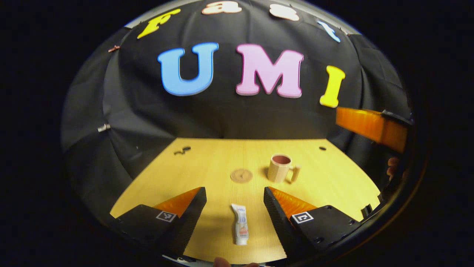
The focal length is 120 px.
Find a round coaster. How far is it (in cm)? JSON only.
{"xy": [241, 175], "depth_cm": 46.2}
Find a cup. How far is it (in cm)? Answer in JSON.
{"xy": [279, 168], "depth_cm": 37.9}
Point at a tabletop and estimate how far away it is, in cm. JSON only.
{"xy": [207, 162], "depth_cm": 53.1}
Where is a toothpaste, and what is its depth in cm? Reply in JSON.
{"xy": [240, 224], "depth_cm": 24.2}
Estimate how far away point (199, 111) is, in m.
0.61
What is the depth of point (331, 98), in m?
0.53
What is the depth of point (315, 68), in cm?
44.0
